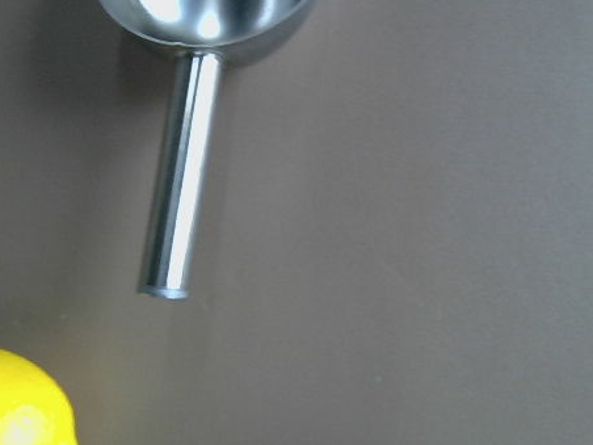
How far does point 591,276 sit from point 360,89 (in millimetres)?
126

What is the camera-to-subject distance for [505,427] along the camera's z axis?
0.841 feet

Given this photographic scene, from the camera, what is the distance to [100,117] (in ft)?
0.951

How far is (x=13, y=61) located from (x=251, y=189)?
0.454 ft

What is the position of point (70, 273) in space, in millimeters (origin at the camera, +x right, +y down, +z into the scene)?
(-108, 24, 286)

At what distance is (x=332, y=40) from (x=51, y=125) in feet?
0.464

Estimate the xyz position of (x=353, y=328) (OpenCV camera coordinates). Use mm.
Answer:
(25, 47, 267)

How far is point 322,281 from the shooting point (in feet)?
0.886

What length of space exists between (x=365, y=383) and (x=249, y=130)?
124mm

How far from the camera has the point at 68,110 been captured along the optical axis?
0.292 meters

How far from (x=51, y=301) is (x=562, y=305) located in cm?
23.0

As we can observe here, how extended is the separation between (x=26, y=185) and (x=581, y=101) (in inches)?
10.11

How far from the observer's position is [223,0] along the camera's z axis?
255mm

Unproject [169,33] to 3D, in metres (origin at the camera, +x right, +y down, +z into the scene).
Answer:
(-0.053, -0.079, 0.250)

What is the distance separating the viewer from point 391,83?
272 mm

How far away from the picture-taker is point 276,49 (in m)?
0.254

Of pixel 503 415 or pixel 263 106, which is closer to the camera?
pixel 503 415

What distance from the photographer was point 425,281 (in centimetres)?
26.5

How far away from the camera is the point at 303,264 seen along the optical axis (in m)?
0.272
